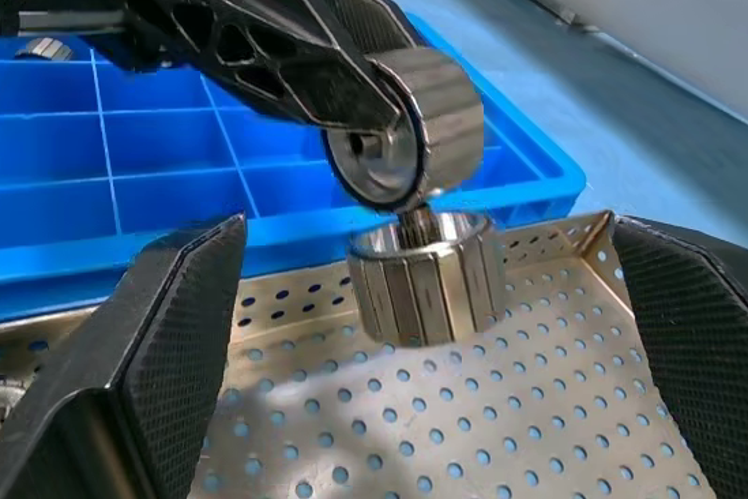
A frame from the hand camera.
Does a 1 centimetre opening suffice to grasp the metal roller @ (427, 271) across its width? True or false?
False

